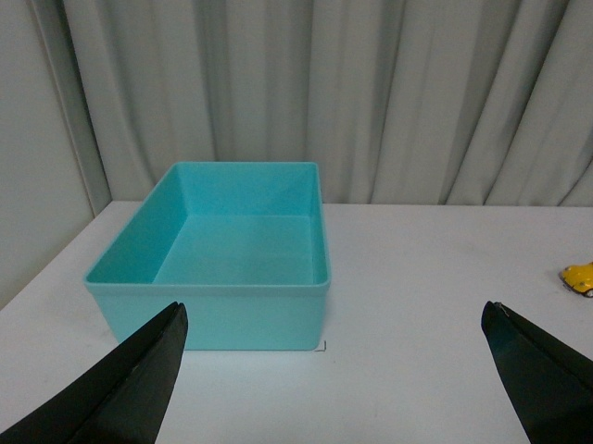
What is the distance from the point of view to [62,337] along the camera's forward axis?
1.375 feet

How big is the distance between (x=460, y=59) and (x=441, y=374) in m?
0.448

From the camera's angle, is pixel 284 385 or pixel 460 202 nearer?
pixel 284 385

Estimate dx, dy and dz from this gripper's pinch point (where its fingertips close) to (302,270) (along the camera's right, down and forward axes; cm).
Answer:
(0.0, 4.0, 42.1)

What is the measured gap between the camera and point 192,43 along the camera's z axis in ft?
1.749

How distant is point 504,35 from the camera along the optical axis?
540mm

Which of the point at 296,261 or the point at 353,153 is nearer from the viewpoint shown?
the point at 296,261

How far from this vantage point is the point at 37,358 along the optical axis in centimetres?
39.3

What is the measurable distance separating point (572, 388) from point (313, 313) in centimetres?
29.5

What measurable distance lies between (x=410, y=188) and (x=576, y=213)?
0.342 meters

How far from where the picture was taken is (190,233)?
0.611 m

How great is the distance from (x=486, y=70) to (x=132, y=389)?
65.5 centimetres

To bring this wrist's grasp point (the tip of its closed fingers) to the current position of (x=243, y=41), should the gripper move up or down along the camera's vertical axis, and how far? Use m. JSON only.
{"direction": "up", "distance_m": 0.294}

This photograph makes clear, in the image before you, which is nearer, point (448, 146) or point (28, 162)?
point (28, 162)

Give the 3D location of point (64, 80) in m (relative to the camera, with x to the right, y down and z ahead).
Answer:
(-0.352, -0.223, 0.556)

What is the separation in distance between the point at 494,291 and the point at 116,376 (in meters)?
0.526

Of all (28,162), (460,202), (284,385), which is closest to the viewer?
(284,385)

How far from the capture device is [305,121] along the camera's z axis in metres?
0.604

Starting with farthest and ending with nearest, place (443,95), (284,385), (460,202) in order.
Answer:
(460,202) > (443,95) > (284,385)

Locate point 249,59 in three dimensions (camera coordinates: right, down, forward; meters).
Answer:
(-0.070, -0.252, 0.553)

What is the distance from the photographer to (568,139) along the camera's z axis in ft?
1.986

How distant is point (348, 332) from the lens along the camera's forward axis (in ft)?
1.405

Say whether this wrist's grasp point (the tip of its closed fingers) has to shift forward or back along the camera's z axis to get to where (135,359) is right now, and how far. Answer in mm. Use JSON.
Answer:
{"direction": "back", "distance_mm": 26}

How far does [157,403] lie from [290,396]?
30.1 cm

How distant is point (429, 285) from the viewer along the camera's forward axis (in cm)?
50.4

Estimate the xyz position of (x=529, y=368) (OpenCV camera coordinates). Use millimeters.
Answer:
(53, 32, 83)

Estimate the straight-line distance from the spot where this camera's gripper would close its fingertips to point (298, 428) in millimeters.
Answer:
278
